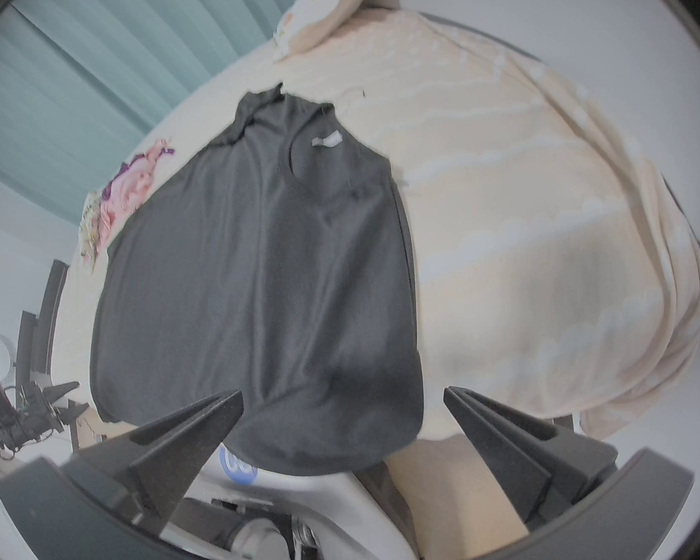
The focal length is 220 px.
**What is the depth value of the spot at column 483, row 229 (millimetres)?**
135 millimetres

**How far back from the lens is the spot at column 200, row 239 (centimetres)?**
22.3 centimetres

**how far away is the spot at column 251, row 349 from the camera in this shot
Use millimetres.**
151 millimetres

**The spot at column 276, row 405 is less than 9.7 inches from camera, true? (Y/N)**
Y

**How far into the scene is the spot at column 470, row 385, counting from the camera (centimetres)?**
11.3 centimetres

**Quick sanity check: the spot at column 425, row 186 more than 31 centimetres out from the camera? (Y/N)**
N

